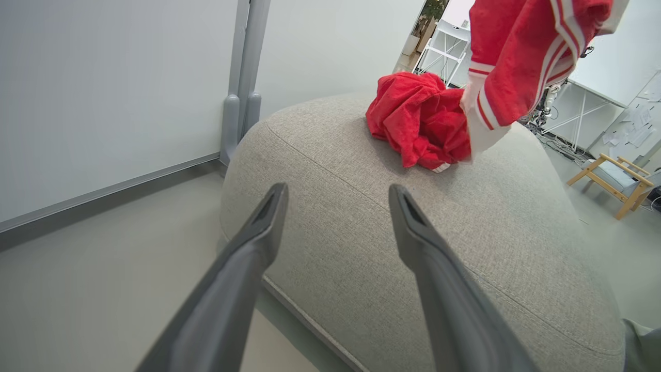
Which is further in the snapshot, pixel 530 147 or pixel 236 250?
pixel 530 147

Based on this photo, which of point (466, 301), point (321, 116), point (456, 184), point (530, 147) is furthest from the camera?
point (530, 147)

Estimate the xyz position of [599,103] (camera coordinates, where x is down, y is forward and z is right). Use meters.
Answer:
(-0.864, 2.726, 3.083)

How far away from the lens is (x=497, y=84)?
0.235 meters

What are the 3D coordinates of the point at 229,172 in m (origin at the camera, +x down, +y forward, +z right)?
(-0.009, 0.385, -0.155)

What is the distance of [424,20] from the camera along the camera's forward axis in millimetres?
3928

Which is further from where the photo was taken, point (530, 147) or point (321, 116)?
point (530, 147)

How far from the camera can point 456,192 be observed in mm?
312

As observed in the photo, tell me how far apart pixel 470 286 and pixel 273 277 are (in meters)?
0.360

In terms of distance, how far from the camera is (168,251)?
1.599 ft

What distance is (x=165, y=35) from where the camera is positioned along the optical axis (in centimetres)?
40.5

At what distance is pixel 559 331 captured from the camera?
0.760 feet

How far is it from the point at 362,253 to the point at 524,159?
42.4cm

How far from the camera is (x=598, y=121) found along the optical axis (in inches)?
108.69

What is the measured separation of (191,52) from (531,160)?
0.694 meters

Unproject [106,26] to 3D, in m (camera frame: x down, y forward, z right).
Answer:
(-0.214, 0.334, -0.316)

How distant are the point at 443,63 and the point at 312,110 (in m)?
3.150

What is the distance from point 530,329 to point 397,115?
255mm

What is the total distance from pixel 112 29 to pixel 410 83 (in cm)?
42.3

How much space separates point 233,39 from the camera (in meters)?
0.514

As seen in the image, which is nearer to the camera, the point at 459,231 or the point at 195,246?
the point at 459,231

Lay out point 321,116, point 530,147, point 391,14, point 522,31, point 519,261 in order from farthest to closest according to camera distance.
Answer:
point 391,14 > point 530,147 > point 321,116 > point 519,261 > point 522,31

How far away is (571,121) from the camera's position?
2.929 meters
